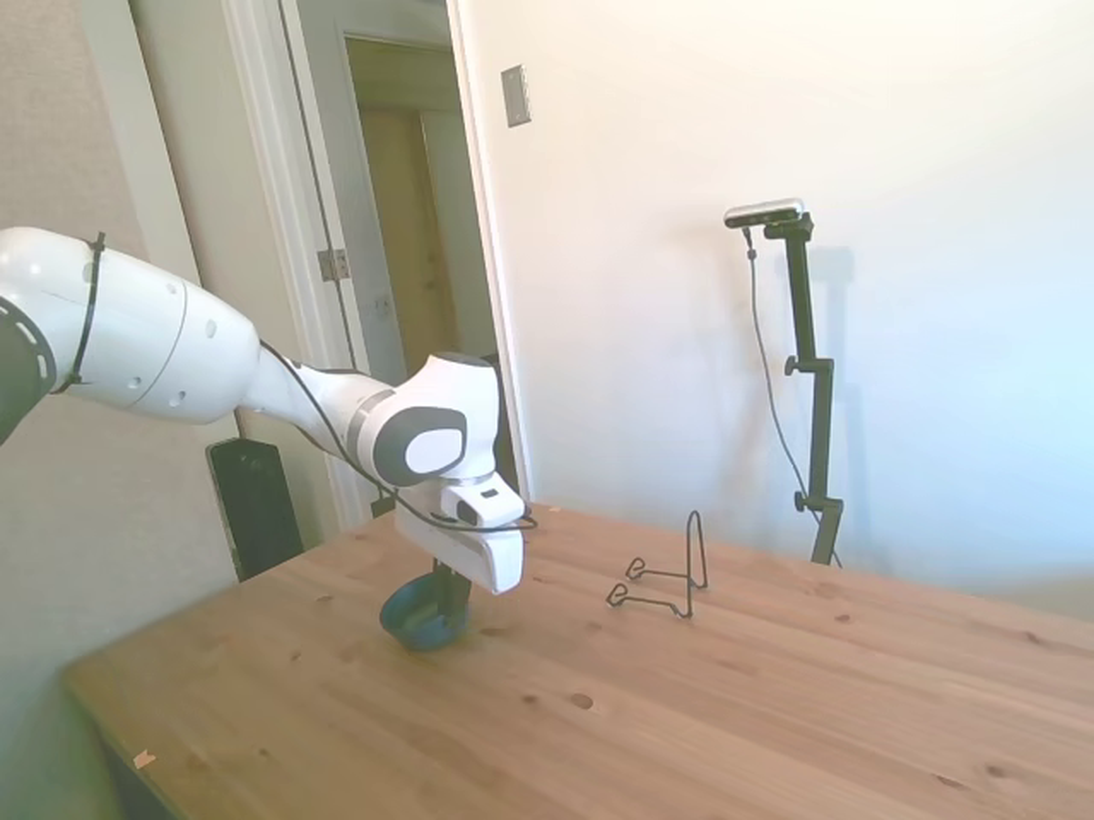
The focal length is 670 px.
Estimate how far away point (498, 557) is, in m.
0.727
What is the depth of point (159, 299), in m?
0.467
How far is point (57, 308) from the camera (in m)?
0.420
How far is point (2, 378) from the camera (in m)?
0.360
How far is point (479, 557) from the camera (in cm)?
75.4
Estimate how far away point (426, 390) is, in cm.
69.0
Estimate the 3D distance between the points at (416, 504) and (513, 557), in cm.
16.0
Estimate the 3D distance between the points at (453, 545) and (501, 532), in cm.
8.0
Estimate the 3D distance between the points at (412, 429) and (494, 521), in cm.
14.3
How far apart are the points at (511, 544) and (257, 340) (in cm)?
34.4
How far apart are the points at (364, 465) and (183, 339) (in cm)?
23.4
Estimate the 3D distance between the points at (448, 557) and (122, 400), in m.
0.413
